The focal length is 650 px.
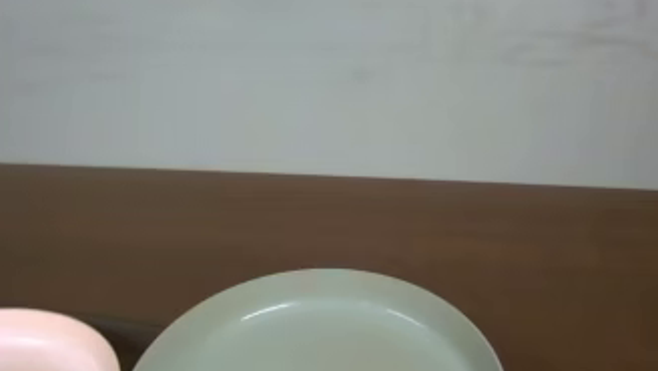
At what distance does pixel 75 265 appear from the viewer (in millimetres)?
490

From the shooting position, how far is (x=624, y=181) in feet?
1.961

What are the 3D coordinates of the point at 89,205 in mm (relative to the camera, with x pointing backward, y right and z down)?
(-589, -214, 19)

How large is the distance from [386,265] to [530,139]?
0.210 m

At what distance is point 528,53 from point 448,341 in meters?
0.316

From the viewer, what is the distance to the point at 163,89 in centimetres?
63.0

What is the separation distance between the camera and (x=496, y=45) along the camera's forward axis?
1.869 ft

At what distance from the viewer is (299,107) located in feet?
2.021

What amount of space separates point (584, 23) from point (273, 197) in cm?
30.4

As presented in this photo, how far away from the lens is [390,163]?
2.046 feet

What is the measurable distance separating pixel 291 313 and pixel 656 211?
354 mm

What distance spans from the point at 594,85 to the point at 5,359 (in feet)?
1.639

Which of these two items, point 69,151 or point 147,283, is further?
point 69,151

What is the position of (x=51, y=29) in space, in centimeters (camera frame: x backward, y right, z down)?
(-62.4, -25.7, -14.4)

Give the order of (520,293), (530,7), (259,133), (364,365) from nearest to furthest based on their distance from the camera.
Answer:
(364,365), (520,293), (530,7), (259,133)

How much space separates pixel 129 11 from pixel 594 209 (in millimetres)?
448

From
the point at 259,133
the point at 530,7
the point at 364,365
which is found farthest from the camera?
the point at 259,133

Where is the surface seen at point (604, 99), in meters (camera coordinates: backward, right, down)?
(-0.573, 0.241, -0.075)

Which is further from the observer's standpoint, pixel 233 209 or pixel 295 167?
pixel 295 167

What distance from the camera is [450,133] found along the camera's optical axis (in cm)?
60.4

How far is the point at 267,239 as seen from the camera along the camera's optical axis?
520 mm

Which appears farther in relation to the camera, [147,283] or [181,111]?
[181,111]

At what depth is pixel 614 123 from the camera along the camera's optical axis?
57.9 centimetres
